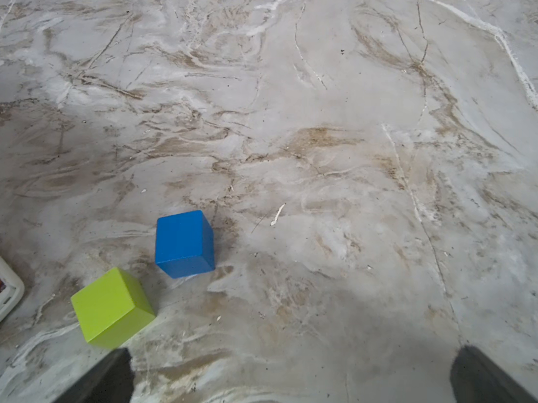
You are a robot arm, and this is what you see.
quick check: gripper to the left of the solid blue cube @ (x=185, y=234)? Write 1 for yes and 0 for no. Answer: 0
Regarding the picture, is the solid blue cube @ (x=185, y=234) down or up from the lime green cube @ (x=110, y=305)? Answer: up
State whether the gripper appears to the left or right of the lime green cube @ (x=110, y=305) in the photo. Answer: right
